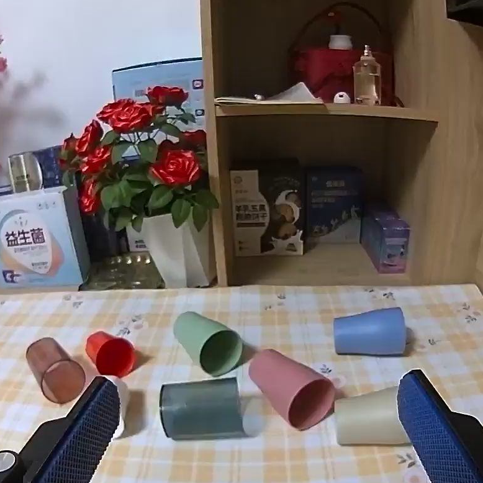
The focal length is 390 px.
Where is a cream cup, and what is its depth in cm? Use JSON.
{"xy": [367, 418], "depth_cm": 38.6}
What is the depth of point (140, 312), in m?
0.694
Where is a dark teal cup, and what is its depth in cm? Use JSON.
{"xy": [201, 409], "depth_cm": 40.6}
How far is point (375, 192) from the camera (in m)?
1.001
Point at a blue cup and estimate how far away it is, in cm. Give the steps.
Position in the image: (369, 333)
Endpoints: (372, 310), (372, 356)
Size in pixels = 356 - 310 = 46 px
True size: about 6.7 cm
Depth = focal length * true size / size in pixels = 390 * 6.7 / 46 = 56.8 cm
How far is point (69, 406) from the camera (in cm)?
47.3
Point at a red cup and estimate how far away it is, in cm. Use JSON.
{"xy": [111, 353], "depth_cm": 52.7}
